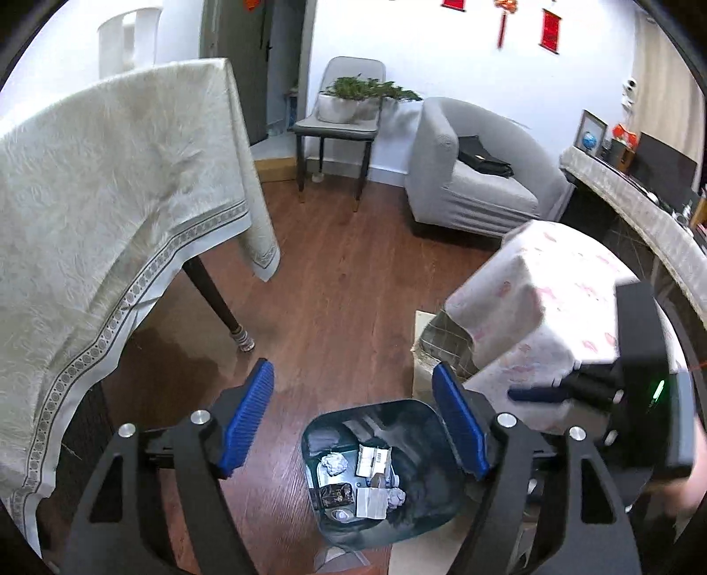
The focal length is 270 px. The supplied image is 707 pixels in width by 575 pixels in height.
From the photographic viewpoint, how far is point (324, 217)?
129.6 cm

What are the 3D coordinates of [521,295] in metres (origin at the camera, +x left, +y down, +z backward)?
(-0.213, 0.002, -0.294)

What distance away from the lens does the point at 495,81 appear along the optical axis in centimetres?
105.4

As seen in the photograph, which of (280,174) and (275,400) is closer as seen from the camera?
(275,400)

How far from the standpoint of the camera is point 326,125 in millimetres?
1121

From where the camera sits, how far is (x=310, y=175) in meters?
1.66

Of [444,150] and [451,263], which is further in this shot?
[451,263]

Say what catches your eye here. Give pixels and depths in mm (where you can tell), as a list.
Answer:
- cream tablecloth [110,220]
- dark teal trash bin [424,500]: 418 mm
- grey armchair [469,178]: 987 mm
- pink-patterned covered seat [551,319]: 231 mm
- plant [345,115]: 1140 mm

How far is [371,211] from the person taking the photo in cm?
138.9

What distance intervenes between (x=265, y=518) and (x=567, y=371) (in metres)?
0.64

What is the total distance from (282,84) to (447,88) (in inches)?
76.06

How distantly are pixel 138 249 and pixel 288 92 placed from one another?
10.407ft

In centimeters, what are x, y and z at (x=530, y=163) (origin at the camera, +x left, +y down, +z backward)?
(-89.4, -64.9, -102.2)

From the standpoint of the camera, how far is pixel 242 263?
1.00 metres

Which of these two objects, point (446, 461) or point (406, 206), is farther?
point (406, 206)

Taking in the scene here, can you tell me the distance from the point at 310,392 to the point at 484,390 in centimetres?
49.4

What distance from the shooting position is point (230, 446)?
0.07 m

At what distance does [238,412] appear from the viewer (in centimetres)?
8.5
